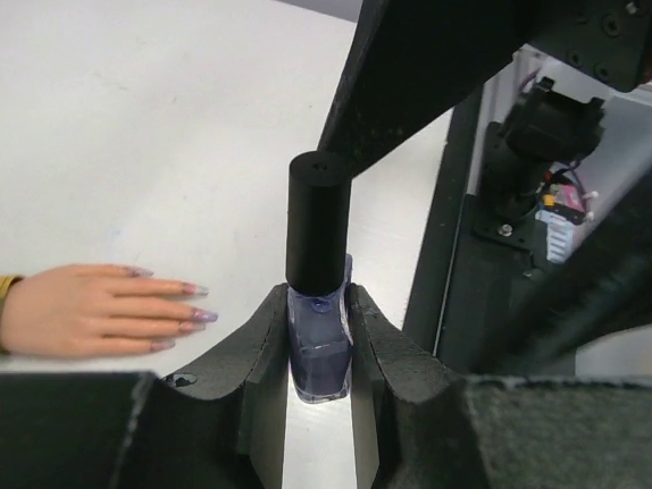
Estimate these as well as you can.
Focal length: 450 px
(1) Which is closer: the point at (30,289), the point at (279,202)? Answer in a sentence.
Solution: Depth-wise, of the point at (30,289) and the point at (279,202), the nearer is the point at (30,289).
(2) Distance of the point at (471,269) relative to the point at (279,202), in mm? Answer in a sentence.
Solution: The distance of the point at (279,202) from the point at (471,269) is about 218 mm.
(3) Quick one: depth of the point at (407,124), in mm? Answer in a sentence.
Solution: From the look of it, the point at (407,124) is 139 mm from the camera.
(4) How far away does the point at (270,468) sit from the point where this was shot, in mm? Answer in a sentence.
Solution: The camera sees the point at (270,468) at a depth of 99 mm.
(5) Tell me which of the point at (434,58) and the point at (19,138) sits nearer to the lens. Answer in a sentence.
Solution: In the comparison between the point at (434,58) and the point at (19,138), the closer to the camera is the point at (434,58).
(6) Estimate depth: the point at (471,269). Give it in mm. Answer in a sentence.
Solution: From the look of it, the point at (471,269) is 467 mm from the camera.
(7) Now find how far the point at (30,289) is from the point at (434,58). Give it in mm. Answer in a sentence.
Solution: The Euclidean distance from the point at (434,58) to the point at (30,289) measures 382 mm.
